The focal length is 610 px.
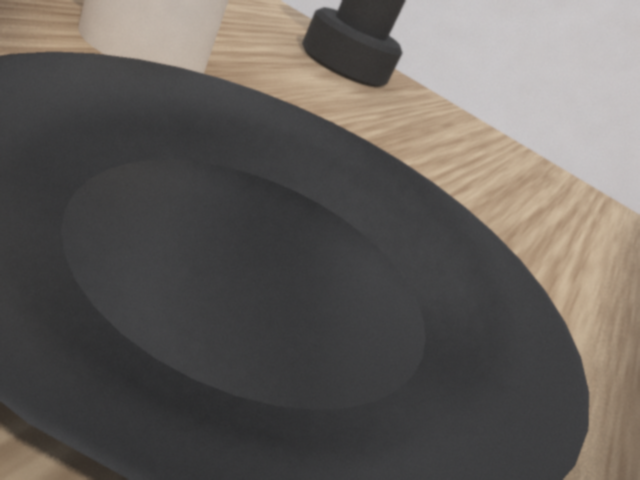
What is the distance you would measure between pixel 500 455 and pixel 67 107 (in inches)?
7.28

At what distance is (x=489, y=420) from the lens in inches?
6.81

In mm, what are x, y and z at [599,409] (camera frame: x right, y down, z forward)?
(107, 65, 232)

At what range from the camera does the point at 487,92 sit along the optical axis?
8.146 ft

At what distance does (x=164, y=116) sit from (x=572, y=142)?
2.543 m

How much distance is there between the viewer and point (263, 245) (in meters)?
0.220

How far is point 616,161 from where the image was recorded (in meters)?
2.519

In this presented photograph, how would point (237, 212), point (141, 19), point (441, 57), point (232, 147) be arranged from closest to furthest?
point (237, 212) < point (232, 147) < point (141, 19) < point (441, 57)

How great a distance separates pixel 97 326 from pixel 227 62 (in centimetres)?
27.5

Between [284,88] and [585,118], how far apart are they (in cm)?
237.6

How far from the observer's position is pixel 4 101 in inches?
7.81

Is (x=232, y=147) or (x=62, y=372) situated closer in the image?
(x=62, y=372)

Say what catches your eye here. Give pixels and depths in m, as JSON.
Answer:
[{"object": "plate", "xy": [259, 292], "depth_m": 0.196}]

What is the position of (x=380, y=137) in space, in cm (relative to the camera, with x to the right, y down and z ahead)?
(4.0, -6.7, 39.6)

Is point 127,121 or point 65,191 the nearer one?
point 65,191

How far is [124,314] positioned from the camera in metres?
0.162

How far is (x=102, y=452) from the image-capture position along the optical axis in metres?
0.104

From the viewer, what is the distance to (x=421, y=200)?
0.280 m
